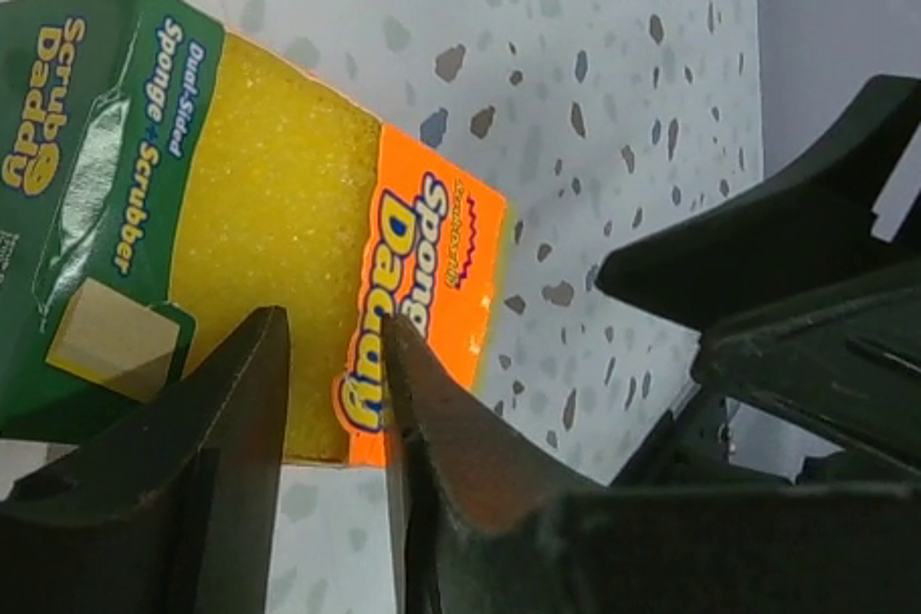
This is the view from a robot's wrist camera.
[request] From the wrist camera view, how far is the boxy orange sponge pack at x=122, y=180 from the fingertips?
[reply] 5.1 cm
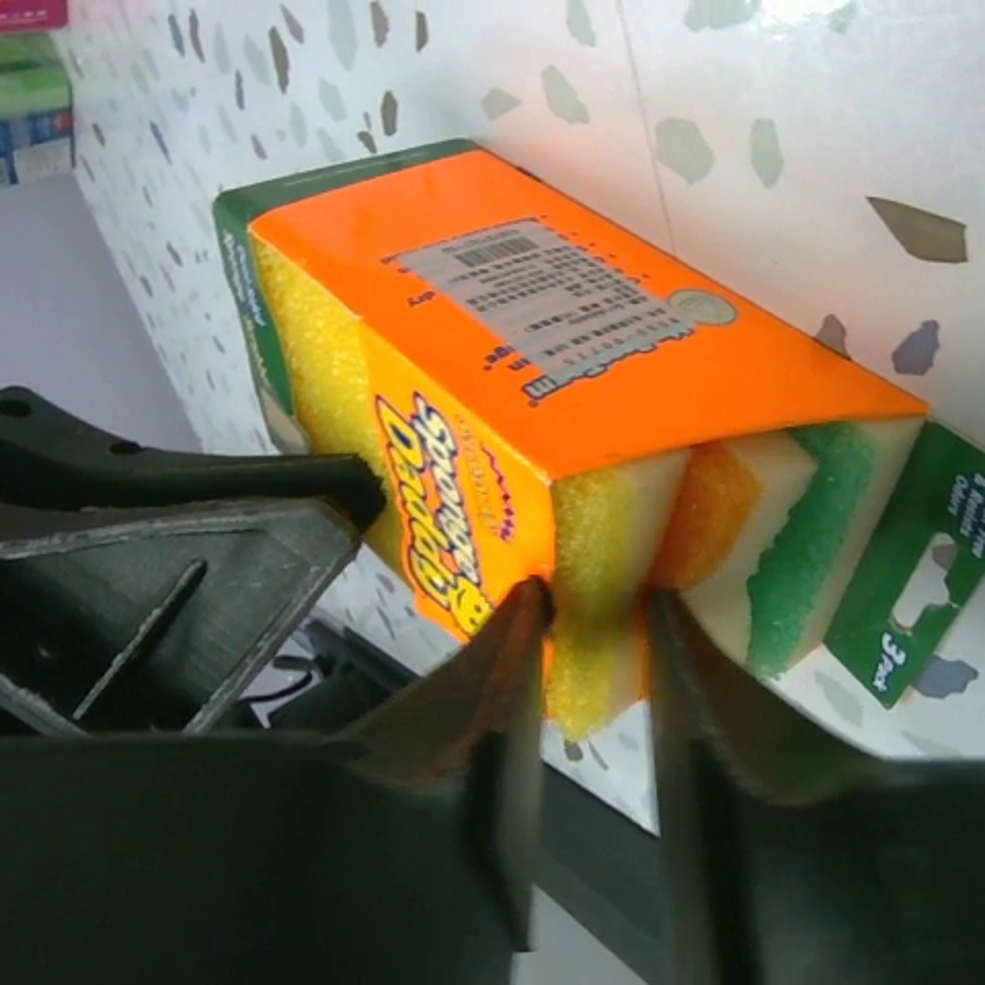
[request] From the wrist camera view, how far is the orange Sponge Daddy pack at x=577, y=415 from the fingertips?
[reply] 3.8 cm
